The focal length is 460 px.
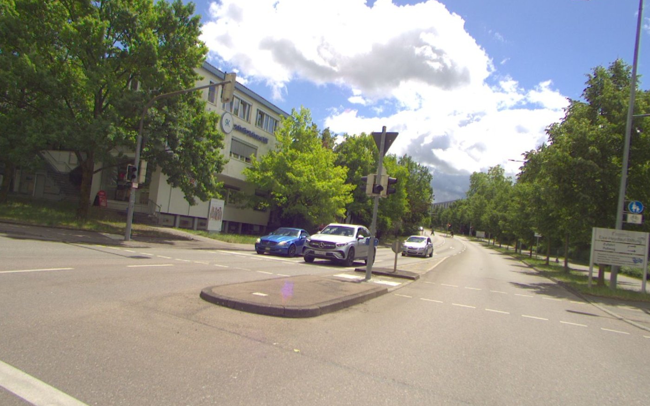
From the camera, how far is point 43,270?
814cm

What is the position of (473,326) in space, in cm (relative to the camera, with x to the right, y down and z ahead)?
(255, 206, 806)

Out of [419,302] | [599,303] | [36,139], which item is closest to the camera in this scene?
[419,302]

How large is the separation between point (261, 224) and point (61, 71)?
72.1 feet

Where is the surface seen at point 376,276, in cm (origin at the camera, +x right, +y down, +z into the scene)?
(163, 226, 1483)

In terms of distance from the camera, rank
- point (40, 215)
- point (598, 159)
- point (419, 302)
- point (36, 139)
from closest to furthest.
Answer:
point (419, 302) < point (36, 139) < point (598, 159) < point (40, 215)

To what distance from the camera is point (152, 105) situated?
59.8 ft

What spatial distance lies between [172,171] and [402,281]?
36.1 feet

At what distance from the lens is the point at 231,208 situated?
36369mm

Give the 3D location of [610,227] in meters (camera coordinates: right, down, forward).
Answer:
(10.41, 0.86, 17.43)

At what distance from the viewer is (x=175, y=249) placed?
57.2ft

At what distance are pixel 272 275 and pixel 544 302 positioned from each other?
718cm

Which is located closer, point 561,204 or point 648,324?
point 648,324

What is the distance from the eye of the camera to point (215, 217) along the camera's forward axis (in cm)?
2719

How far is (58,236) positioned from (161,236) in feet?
18.0

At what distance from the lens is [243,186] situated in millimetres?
37687

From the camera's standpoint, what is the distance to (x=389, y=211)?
5121cm

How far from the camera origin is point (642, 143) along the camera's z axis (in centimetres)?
1710

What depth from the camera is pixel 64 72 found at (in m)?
21.8

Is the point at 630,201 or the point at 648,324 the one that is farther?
the point at 630,201

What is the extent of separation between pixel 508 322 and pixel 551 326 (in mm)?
841

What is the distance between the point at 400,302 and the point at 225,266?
5.57m

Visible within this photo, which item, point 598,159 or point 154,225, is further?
point 154,225
